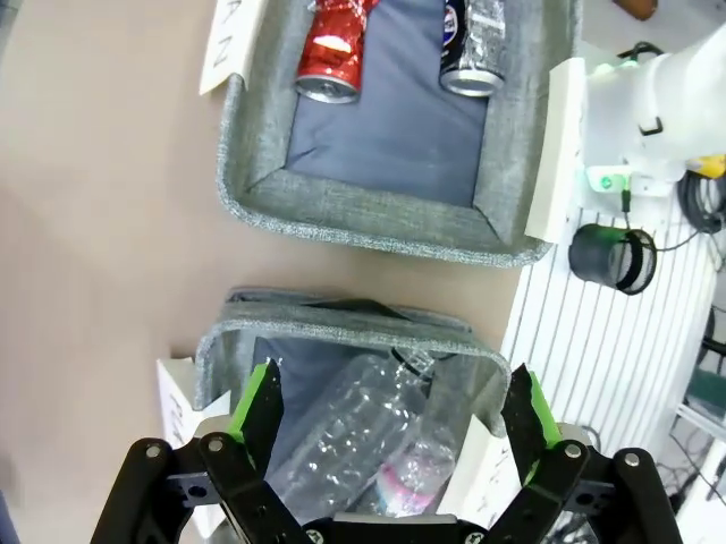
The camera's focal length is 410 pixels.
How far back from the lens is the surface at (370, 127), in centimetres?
32.7 centimetres
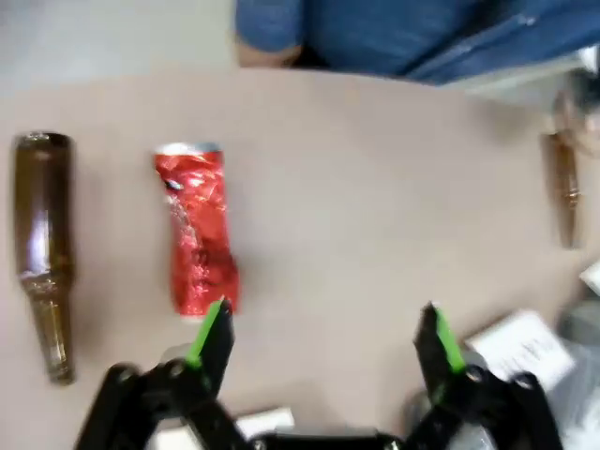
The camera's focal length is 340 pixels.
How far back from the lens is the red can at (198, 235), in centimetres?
23.5 centimetres
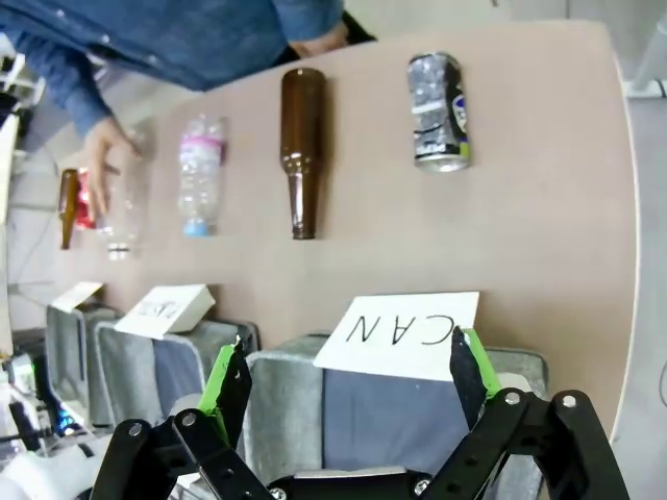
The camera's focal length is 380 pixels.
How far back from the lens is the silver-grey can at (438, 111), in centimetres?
32.4 centimetres
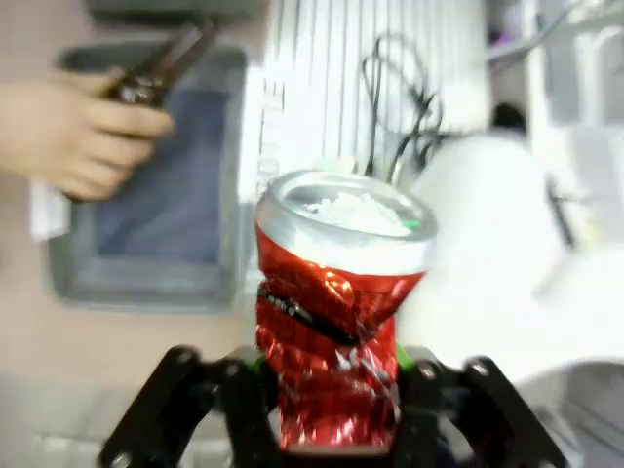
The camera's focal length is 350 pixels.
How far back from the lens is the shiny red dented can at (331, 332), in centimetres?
11.0 centimetres
